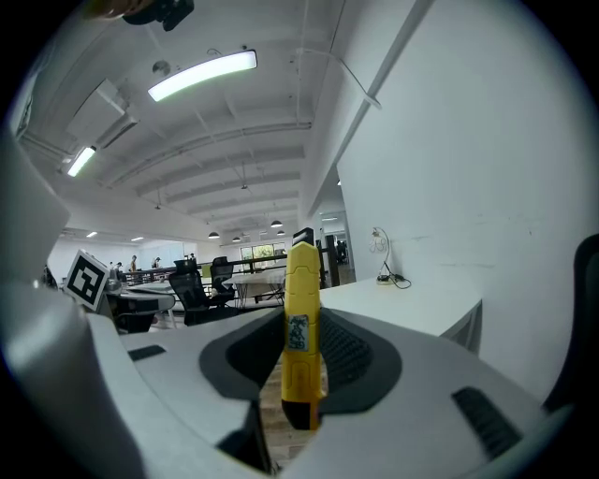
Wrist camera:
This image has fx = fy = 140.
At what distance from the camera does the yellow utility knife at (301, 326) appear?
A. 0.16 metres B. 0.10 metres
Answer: B
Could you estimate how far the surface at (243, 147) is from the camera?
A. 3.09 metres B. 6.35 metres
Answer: A
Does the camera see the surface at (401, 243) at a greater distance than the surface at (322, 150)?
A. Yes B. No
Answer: B
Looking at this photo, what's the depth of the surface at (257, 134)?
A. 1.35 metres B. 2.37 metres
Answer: B
